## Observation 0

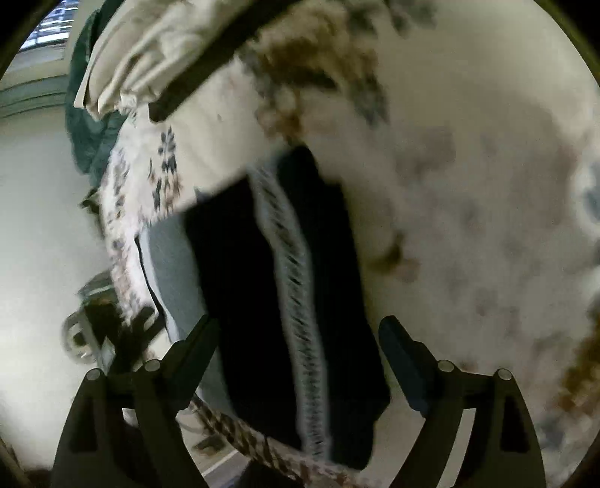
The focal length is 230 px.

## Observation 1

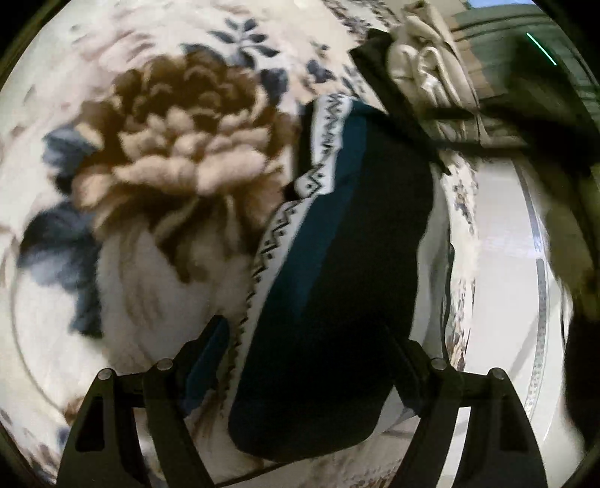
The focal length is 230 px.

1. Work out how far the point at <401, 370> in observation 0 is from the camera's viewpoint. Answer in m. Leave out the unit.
0.074
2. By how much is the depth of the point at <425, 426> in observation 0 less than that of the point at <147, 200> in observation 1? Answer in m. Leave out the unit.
0.054
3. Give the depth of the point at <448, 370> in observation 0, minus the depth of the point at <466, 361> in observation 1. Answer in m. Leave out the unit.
-0.542
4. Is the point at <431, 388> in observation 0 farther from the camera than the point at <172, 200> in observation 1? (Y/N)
N
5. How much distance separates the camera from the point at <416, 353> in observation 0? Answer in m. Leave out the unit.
0.072
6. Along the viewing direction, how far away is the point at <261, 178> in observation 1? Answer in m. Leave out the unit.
0.135
